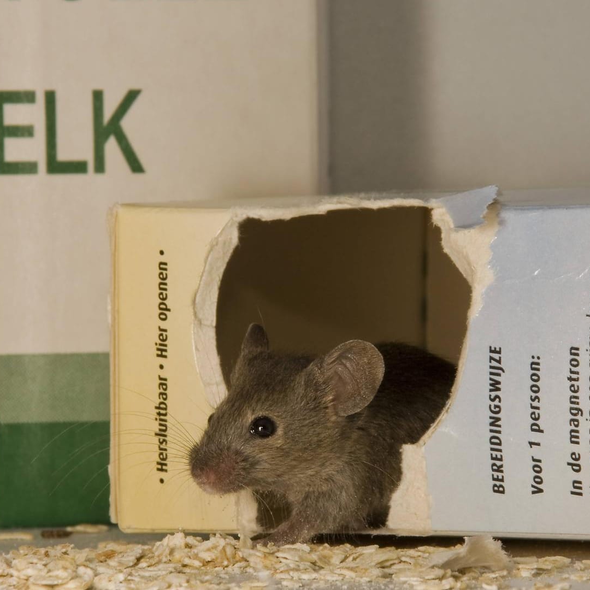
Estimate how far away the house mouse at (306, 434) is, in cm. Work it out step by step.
Edges: (362, 339), (266, 542)
Actual span ≈ 4.1 cm
Span in the image = √((362 - 266)² + (542 - 339)²) = 225 px
Focal length ≈ 3820 px
Depth = focal length · actual span / span in the image = 3820 · 4.1 / 225 = 69.6 cm
